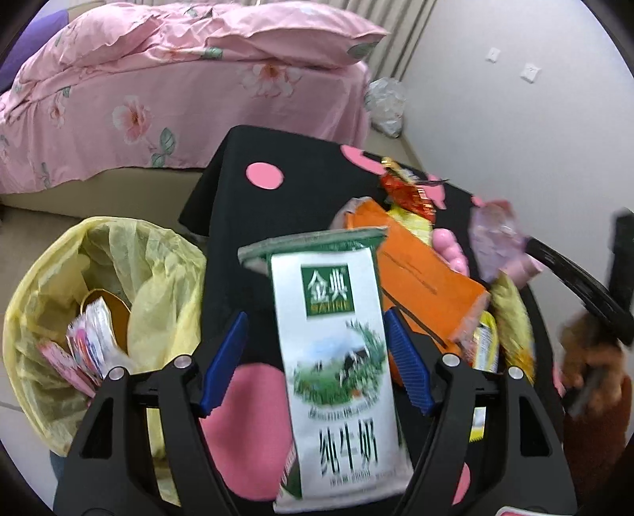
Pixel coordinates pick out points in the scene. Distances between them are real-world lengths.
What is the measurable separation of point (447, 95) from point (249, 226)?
1550 mm

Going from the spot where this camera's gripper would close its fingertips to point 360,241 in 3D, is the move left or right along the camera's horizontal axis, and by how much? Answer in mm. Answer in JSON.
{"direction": "right", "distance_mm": 25}

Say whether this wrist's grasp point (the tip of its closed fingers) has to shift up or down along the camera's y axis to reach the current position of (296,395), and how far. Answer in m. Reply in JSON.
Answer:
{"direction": "down", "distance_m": 0.026}

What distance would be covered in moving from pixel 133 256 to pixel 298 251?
15.3 centimetres

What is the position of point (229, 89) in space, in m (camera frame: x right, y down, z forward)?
(-0.154, -0.298, 0.351)

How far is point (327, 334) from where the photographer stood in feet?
0.342

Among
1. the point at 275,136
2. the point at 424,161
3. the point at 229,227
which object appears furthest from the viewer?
the point at 424,161

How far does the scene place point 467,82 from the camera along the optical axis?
0.890 meters

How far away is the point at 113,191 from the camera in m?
0.511

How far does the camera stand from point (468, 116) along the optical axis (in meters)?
0.937

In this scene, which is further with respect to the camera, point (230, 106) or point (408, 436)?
point (230, 106)

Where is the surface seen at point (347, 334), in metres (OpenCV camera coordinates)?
(0.015, 0.037, 0.106)

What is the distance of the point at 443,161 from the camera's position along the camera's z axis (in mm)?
1164

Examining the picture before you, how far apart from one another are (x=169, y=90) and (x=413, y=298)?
522 millimetres

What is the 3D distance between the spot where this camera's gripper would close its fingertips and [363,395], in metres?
0.051

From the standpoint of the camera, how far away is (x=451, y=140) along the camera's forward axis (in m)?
1.087

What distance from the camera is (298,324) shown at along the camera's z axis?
0.104 metres

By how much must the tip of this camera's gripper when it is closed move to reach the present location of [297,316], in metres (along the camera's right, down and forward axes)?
(-0.007, -0.007, -0.026)

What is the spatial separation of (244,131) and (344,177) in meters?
0.147

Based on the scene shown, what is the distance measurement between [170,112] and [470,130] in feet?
4.147

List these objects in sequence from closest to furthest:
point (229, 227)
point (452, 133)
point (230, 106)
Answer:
point (229, 227)
point (230, 106)
point (452, 133)

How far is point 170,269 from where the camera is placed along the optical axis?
0.538ft

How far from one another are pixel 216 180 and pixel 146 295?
0.247 metres

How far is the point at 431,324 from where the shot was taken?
0.499ft

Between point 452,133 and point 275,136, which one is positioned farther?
point 452,133

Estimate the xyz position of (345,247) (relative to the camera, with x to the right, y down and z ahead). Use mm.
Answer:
(16, -3, 123)
